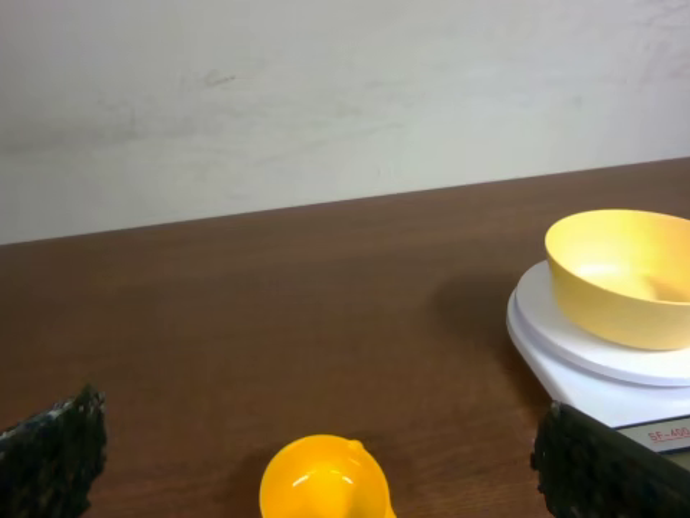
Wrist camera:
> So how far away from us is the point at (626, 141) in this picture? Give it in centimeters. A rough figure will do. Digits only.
65
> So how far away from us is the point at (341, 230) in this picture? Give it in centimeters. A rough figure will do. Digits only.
55
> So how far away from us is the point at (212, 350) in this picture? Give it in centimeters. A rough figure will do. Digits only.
38
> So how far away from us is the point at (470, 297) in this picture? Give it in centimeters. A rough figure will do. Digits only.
42
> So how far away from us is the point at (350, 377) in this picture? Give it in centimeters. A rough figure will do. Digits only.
34
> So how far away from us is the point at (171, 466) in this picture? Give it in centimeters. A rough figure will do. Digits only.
29
